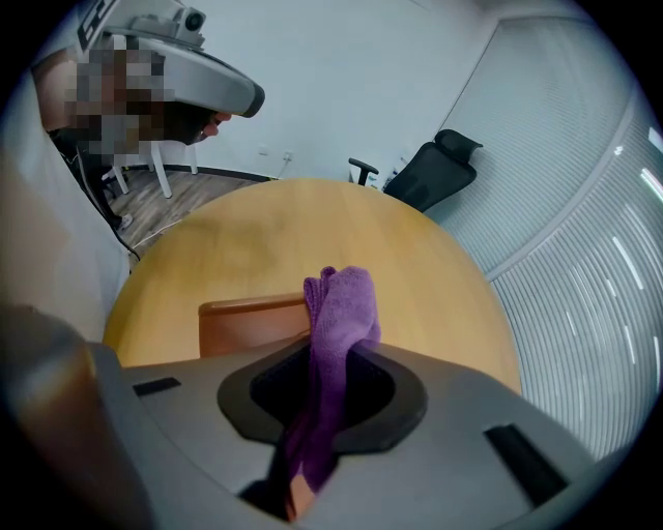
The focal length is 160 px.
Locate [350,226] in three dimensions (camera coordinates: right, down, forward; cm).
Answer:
(4.6, -8.0, 35.0)

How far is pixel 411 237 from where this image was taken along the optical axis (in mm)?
417

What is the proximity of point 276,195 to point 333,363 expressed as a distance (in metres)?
0.35

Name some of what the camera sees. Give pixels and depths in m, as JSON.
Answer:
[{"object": "cloth", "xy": [338, 311], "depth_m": 0.087}, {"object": "box", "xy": [249, 319], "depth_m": 0.112}]

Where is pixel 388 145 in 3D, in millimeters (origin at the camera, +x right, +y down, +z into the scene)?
(579, -1146, 1287)

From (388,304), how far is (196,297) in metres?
0.29

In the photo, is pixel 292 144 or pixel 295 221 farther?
pixel 292 144

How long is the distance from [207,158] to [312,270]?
212.4 cm

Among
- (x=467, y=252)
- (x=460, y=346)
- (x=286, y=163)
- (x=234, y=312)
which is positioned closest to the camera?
(x=234, y=312)

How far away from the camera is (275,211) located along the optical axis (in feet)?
0.98

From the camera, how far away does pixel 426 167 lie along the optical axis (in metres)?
0.88

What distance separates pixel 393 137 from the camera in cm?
121.6

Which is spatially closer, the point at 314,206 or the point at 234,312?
the point at 234,312

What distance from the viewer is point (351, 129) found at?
1201 millimetres

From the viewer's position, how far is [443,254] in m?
0.44

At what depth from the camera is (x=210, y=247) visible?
0.21 meters

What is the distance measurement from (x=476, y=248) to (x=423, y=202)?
1.369ft

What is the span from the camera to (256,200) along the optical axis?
302 millimetres
